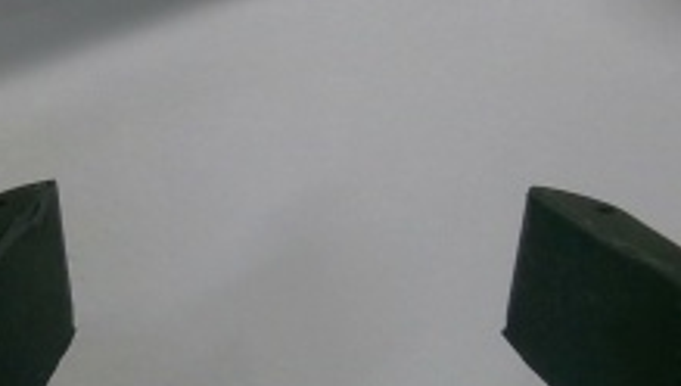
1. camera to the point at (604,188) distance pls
220 millimeters
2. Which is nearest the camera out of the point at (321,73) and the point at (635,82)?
The point at (321,73)
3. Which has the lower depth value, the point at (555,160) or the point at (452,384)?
The point at (452,384)
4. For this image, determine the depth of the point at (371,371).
162 millimeters
